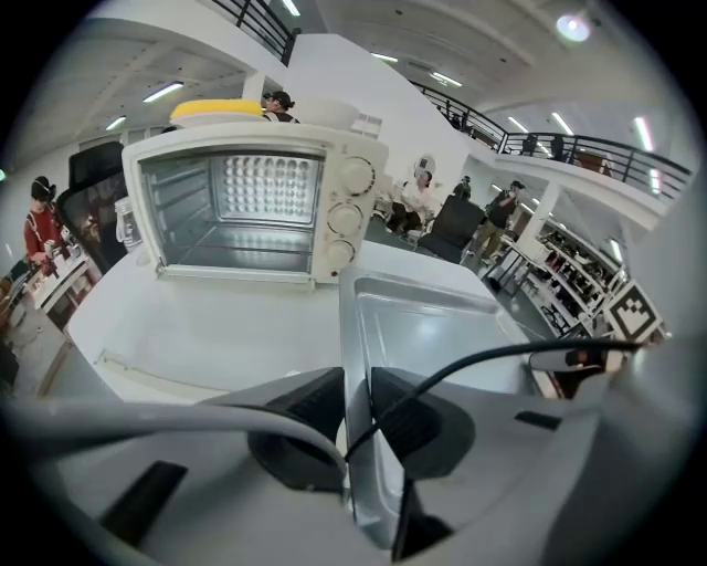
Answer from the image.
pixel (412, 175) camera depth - 118.6 inches
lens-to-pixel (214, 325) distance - 8.2 inches
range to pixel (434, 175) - 116.6 inches
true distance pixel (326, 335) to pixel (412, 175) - 151.1 inches
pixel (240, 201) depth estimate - 15.2 inches
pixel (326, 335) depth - 10.3 inches
